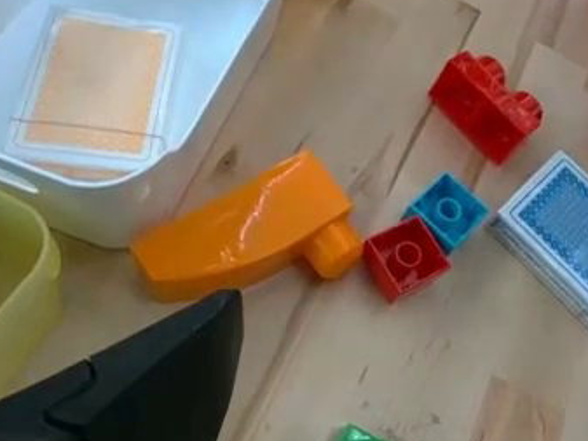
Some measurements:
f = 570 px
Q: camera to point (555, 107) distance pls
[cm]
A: Roughly 35.3 centimeters.
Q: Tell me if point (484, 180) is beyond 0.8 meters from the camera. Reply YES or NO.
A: NO.
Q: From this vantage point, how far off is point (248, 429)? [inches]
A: Roughly 10.0 inches.
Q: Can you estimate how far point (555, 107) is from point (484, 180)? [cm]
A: Roughly 8.6 centimeters.
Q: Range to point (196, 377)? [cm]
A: Roughly 8.8 centimeters.
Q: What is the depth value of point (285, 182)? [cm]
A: Roughly 27.3 centimeters.
